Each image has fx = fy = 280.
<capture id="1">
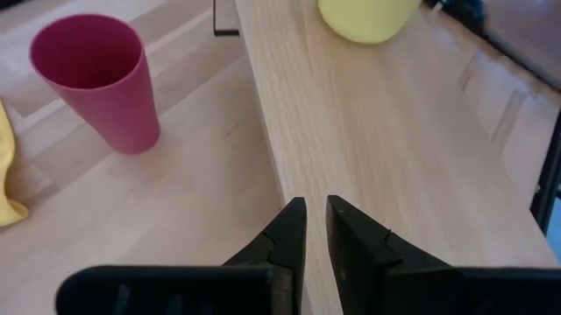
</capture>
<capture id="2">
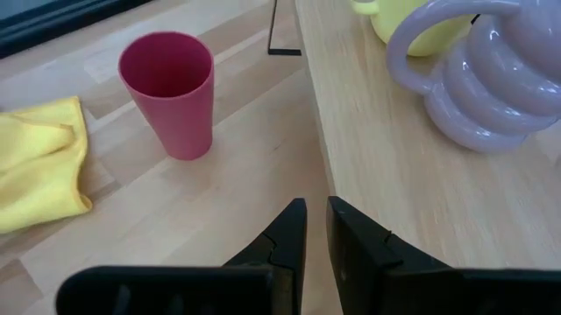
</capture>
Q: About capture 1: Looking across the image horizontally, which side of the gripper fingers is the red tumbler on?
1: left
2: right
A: 1
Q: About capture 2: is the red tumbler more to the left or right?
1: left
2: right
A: 1
